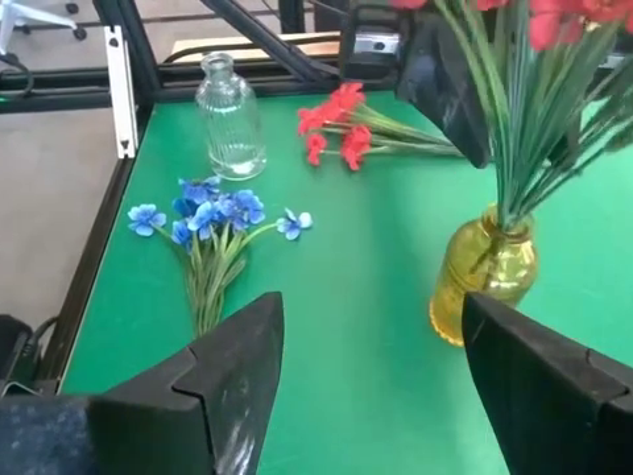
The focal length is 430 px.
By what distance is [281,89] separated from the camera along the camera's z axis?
578mm

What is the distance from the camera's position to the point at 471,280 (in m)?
0.279

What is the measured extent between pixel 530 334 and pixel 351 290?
0.312m

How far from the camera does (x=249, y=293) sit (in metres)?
0.392

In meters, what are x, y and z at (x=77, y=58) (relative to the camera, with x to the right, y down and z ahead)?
(-1.277, -0.955, 2.330)

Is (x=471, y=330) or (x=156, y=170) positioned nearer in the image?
(x=471, y=330)

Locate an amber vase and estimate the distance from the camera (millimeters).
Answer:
(485, 276), 268 millimeters

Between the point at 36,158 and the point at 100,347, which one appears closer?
the point at 100,347

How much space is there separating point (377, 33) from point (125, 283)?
31.3cm

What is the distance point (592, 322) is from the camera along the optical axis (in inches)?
14.05

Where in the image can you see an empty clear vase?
[231,119]

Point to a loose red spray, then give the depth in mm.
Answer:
[343,126], 497 mm

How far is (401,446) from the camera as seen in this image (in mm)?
306

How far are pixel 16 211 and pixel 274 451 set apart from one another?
1763 millimetres

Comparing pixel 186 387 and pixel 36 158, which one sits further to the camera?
pixel 36 158

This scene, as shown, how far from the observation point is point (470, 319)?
0.098 meters

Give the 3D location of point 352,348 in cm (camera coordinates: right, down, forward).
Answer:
(3.1, 9.3, 35.4)

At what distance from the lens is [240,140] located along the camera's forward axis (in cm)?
45.6

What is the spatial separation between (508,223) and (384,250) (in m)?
0.182

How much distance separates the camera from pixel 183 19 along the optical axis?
7.400 ft
